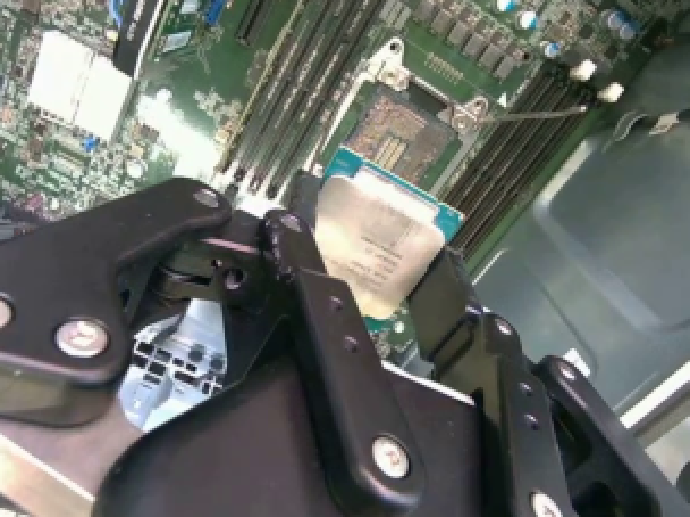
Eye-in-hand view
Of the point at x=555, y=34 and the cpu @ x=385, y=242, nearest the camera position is the cpu @ x=385, y=242.
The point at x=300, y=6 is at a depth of 228 mm.
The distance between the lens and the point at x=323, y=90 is 245 mm.
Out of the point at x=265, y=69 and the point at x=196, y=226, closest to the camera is the point at x=196, y=226.
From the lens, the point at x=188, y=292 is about 100 mm away.
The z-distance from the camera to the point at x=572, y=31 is 237 mm.
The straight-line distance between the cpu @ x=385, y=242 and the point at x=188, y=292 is 64 mm.
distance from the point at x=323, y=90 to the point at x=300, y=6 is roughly 41 mm
